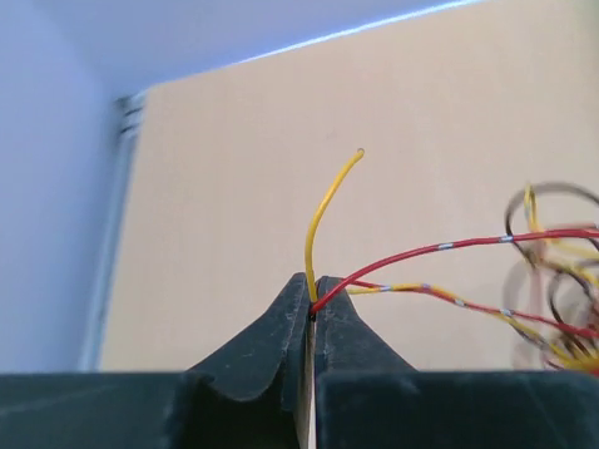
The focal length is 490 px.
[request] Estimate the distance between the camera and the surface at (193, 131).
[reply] The surface at (193, 131) is at a depth of 557 millimeters.
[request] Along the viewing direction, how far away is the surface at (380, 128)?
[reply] The camera's distance to the surface at (380, 128) comes out to 482 millimeters.
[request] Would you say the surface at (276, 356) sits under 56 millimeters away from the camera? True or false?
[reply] False.
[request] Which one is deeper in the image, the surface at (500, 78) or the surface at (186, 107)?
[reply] Of the surface at (186, 107) and the surface at (500, 78), the one farther from the camera is the surface at (186, 107).
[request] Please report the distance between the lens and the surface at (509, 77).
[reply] The camera's distance to the surface at (509, 77) comes out to 474 millimeters.
